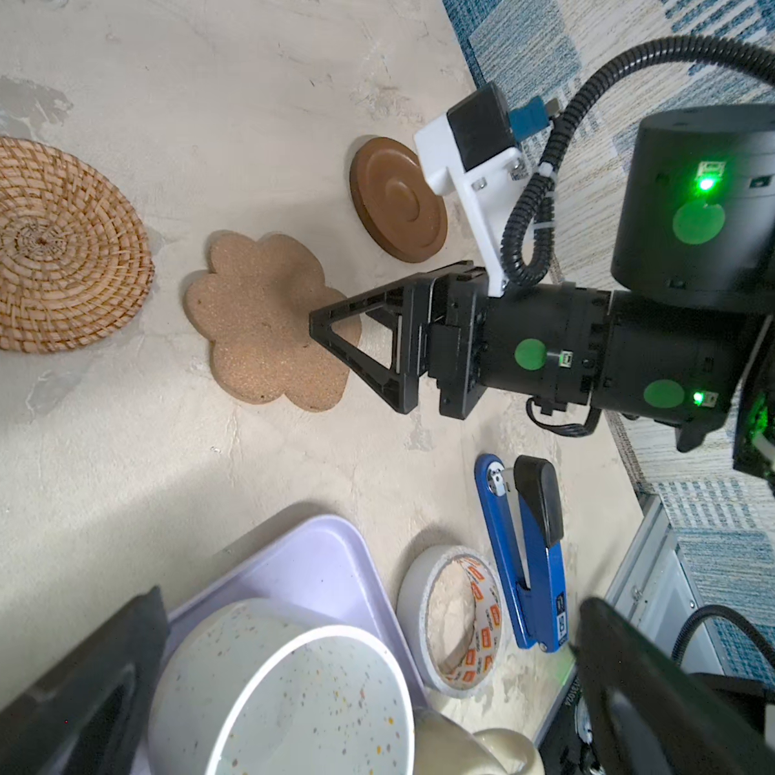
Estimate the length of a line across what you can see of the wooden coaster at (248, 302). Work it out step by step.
Actual span ≈ 10.8 cm
Edge pixels: (264, 402), (269, 236)
Span in the image = √((269 - 264)² + (402 - 236)²) = 166 px
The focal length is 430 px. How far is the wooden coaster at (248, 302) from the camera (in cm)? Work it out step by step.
Distance from the camera = focal length · actual span / span in the image = 430 · 10.8 / 166 = 28.0 cm
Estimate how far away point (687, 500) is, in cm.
58.0
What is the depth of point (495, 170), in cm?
20.6
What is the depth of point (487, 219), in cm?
21.2
